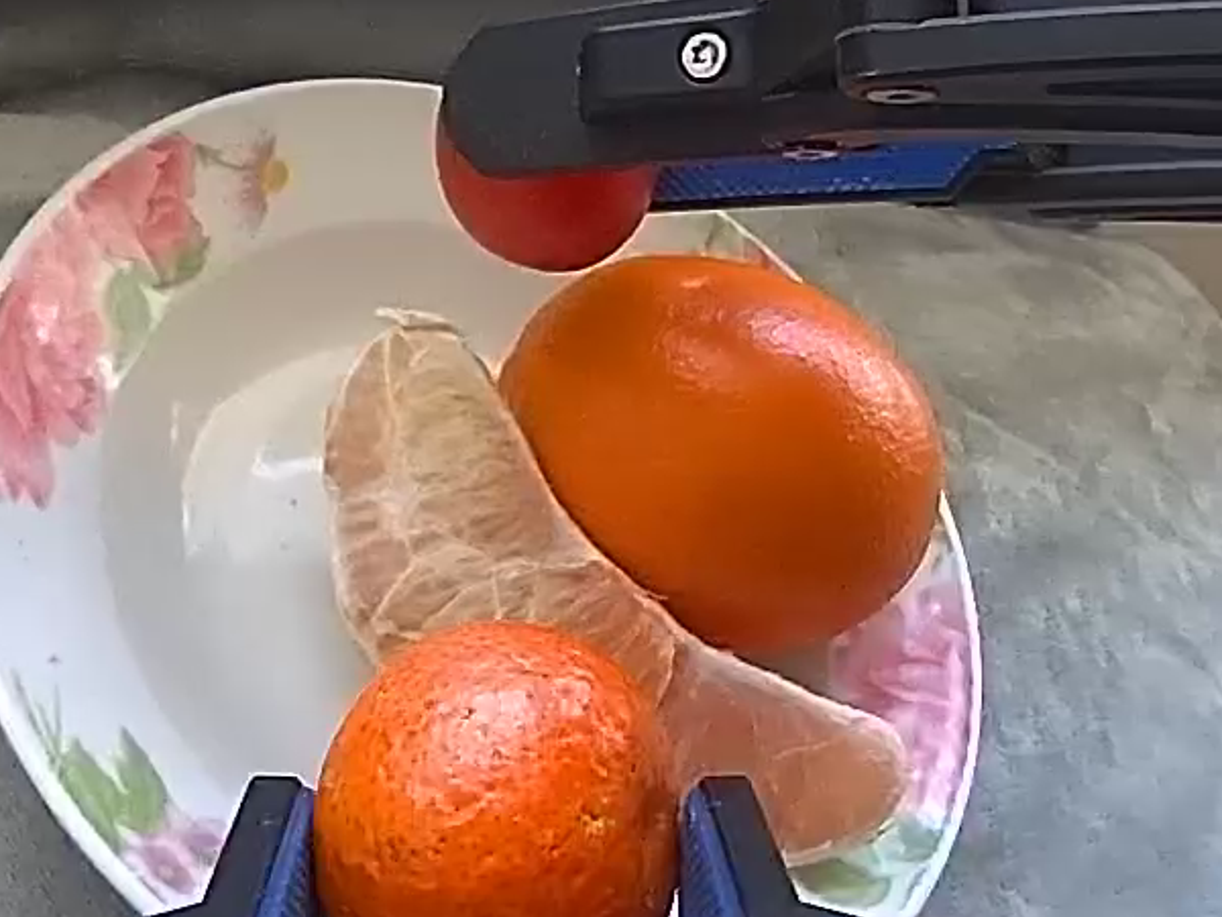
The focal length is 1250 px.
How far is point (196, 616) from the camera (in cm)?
18.5
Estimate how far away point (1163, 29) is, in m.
0.072
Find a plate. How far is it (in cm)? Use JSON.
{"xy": [157, 343], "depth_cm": 19.8}
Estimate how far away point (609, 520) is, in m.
0.184
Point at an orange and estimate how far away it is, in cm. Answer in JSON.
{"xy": [711, 416], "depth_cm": 18.2}
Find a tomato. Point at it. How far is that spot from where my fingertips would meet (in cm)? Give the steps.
Where the fingertips would meet: pixel (498, 813), depth ≈ 13.1 cm
Tomato: pixel (552, 223), depth ≈ 15.6 cm
Ahead = object depth − fingertip depth = 15.6 − 13.1 = 2.5 cm
Right of the fingertips ≈ 0.7 cm
Down from the fingertips ≈ -6.8 cm
Total distance = √(ahead² + right² + down²) = √(2.5² + 0.7² + (-6.8)²) = 7.3 cm
